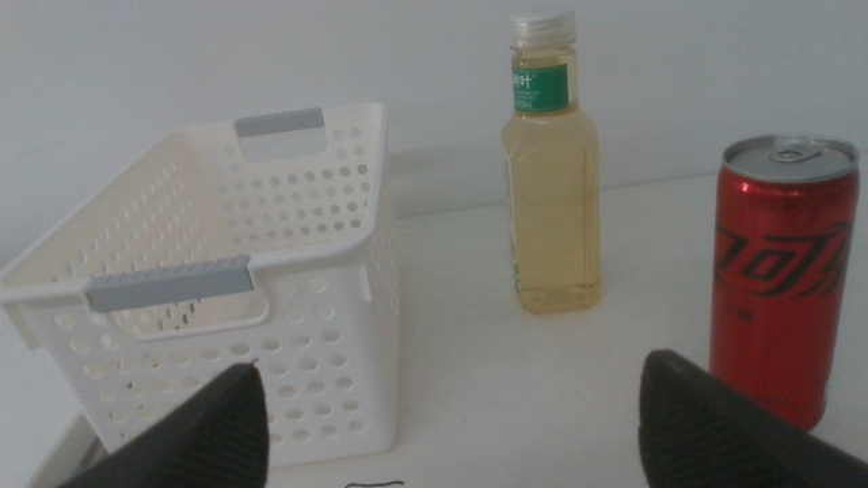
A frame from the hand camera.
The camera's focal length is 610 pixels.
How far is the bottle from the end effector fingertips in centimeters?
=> 28.4
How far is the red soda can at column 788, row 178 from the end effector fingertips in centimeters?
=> 20.1
